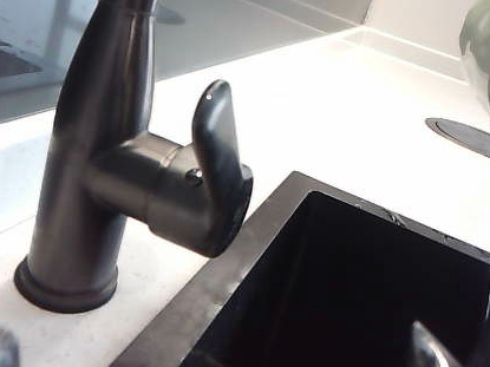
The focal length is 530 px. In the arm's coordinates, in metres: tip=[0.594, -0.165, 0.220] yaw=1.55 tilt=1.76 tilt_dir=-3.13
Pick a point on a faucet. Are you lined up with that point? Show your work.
Faucet: pixel (111, 171)
Where the gripper would land if it went straight down: below the picture
Error right in the picture: about -0.050 m
Error up in the picture: about 0.135 m
Picture right, in the arm's axes = (cos(yaw), sin(yaw)) = (cos(1.55), sin(1.55)) = (0.021, 1.000)
Picture up, in the arm's axes = (-sin(yaw), cos(yaw)) = (-1.000, 0.021)
Move = error right * picture right + error up * picture up = -0.050 * (0.021, 1.000) + 0.135 * (-1.000, 0.021) = (-0.136, -0.047) m
Goal = tip + move = (0.594, -0.165) + (-0.136, -0.047) = (0.458, -0.212) m
Distance to move = sqrt((-0.136)^2 + (-0.047)^2) = 0.144 m
Lined up (within 0.02 m)? 0.144 >= 0.02, so no
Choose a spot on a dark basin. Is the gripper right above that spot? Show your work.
Dark basin: pixel (307, 336)
Where the gripper would land if it went straight down: below the picture
Error right in the picture: about 0.102 m
Error up in the picture: about 0.324 m
Picture right, in the arm's axes = (cos(yaw), sin(yaw)) = (cos(1.55), sin(1.55)) = (0.021, 1.000)
Picture up, in the arm's axes = (-sin(yaw), cos(yaw)) = (-1.000, 0.021)
Move = error right * picture right + error up * picture up = 0.102 * (0.021, 1.000) + 0.324 * (-1.000, 0.021) = (-0.322, 0.109) m
Goal = tip + move = (0.594, -0.165) + (-0.322, 0.109) = (0.272, -0.056) m
Distance to move = sqrt((-0.322)^2 + 0.109^2) = 0.340 m
Lined up (within 0.02 m)? 0.340 >= 0.02, so no
